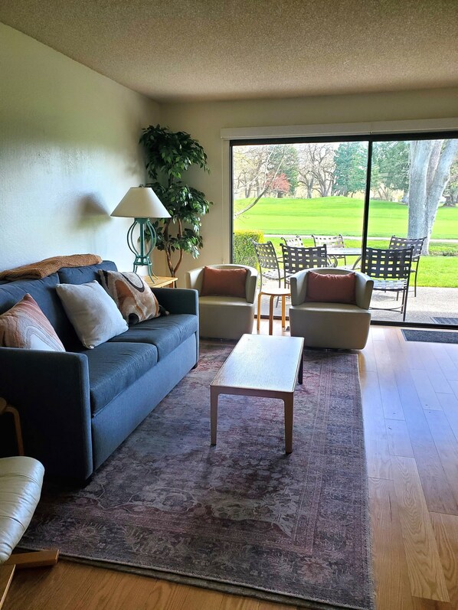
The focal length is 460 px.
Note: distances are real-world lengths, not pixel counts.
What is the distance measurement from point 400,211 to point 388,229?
0.23 metres

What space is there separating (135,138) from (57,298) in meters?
2.53

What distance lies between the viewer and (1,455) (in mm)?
2197

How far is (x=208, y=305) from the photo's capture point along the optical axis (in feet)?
14.6

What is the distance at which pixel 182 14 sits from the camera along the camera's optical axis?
2.72m

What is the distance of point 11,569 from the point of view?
4.44ft

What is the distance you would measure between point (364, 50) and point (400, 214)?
217 cm

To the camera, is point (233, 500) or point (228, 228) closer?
point (233, 500)

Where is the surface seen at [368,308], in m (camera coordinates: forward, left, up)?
(4.19, -1.28, -0.03)

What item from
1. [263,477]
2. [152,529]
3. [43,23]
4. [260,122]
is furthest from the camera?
[260,122]

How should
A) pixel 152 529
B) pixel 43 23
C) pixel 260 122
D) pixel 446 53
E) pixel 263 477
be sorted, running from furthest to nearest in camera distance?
pixel 260 122 > pixel 446 53 > pixel 43 23 > pixel 263 477 > pixel 152 529

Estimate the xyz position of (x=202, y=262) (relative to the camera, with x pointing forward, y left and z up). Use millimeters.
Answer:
(5594, 323, 525)

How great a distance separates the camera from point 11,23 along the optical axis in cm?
287

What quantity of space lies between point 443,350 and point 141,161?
11.9 feet

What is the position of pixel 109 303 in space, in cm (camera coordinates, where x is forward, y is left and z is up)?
(308, 81, 1)

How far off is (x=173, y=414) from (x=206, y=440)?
409mm

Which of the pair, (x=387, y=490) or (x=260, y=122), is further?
(x=260, y=122)

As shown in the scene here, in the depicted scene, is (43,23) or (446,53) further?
(446,53)

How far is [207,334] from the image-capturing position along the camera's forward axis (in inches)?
178

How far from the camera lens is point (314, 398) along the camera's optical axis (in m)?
3.21

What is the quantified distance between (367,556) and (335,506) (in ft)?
1.02

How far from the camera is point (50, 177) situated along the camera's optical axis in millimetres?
3426

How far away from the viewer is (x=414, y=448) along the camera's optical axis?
8.37ft
